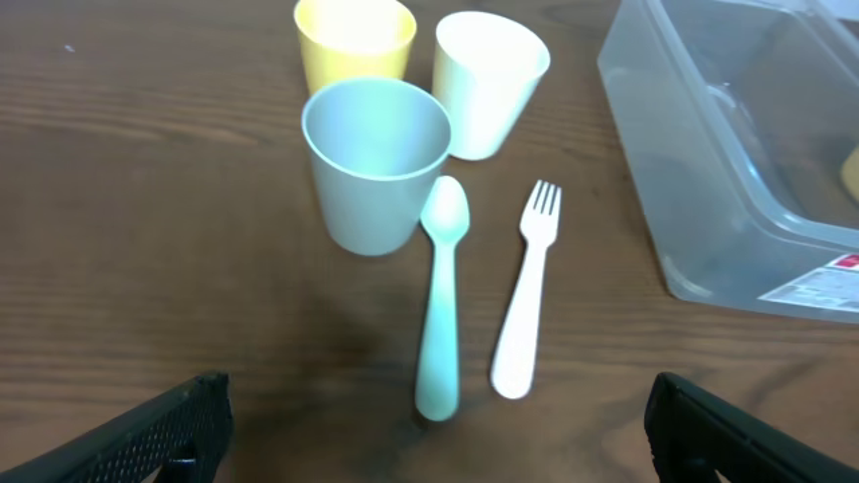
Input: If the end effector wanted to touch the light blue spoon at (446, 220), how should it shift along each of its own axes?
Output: 0.4 inches right, then 1.6 inches down, then 7.6 inches forward
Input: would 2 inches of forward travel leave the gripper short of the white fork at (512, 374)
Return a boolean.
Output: True
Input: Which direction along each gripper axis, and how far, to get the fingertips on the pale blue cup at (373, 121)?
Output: 1.4 inches left, then 0.9 inches up, then 7.6 inches forward
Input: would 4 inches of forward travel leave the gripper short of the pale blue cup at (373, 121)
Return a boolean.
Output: True
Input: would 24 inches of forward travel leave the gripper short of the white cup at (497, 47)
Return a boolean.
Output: False
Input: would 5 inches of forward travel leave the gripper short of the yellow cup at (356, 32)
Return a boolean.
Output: True
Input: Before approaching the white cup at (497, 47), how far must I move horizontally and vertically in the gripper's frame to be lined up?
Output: 1.8 inches right, then 2.4 inches up
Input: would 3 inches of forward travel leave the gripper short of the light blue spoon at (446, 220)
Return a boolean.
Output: True
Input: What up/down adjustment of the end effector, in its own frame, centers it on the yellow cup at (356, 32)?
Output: 2.8 inches up
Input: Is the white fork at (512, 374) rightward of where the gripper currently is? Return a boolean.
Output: True
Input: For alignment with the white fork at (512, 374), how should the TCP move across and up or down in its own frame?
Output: 1.7 inches right, then 3.9 inches down
